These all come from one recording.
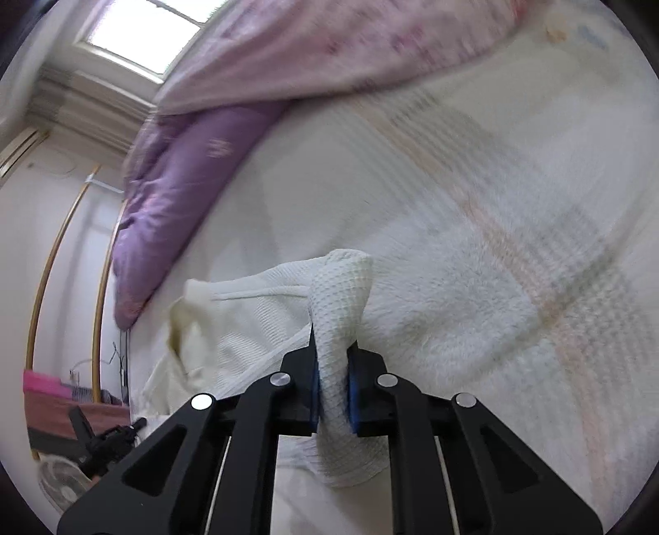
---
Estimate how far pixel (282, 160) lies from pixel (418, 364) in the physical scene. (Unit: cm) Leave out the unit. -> 26.1
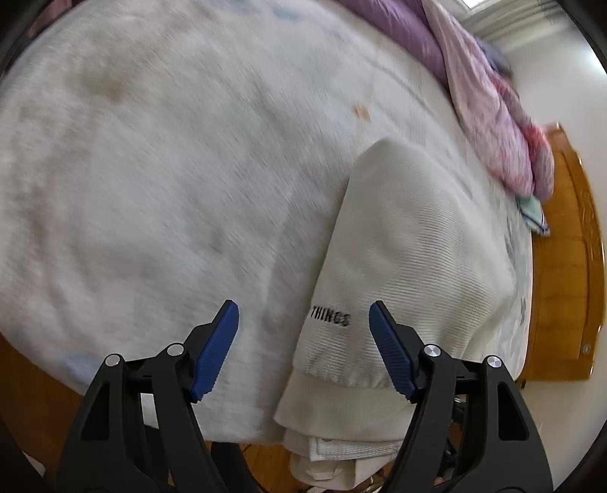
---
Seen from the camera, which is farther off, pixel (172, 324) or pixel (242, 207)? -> pixel (242, 207)
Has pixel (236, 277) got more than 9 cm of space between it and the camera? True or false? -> True.
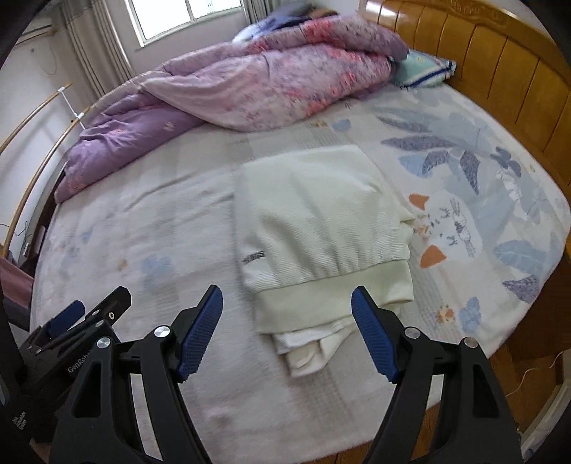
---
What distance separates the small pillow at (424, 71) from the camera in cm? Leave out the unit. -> 61.5
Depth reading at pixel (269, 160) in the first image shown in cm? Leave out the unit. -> 30.3
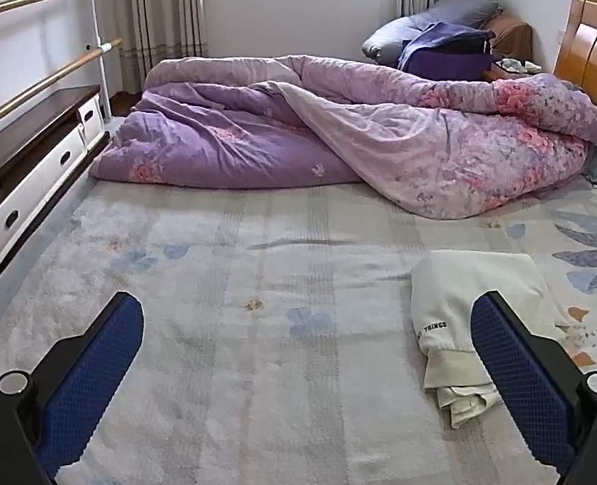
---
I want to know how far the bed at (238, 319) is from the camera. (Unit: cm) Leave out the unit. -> 76.2
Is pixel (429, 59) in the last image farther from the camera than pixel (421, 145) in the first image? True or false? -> True.
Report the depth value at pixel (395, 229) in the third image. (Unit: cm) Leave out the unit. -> 30.2
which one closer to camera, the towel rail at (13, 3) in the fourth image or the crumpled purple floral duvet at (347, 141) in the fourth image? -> crumpled purple floral duvet
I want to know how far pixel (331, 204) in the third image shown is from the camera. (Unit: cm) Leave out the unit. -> 30.9
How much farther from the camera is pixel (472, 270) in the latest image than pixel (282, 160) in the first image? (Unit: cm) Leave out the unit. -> 44.8
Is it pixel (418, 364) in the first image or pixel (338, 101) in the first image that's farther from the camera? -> pixel (338, 101) in the first image
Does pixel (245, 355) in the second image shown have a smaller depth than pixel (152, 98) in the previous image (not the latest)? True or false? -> True.
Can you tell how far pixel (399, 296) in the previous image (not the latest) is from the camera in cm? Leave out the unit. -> 26.3
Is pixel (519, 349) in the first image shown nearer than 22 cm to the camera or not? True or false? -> True.
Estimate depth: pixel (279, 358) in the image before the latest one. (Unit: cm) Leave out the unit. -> 27.5
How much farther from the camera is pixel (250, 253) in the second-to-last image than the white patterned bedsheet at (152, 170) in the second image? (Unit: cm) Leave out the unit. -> 15.9
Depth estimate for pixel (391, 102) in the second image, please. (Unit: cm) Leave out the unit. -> 31.7
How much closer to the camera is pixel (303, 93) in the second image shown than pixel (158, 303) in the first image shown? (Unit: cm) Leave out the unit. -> 21.5
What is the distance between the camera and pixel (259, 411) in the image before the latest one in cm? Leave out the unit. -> 23.4
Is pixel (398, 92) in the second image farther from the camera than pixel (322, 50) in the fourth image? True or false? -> False.
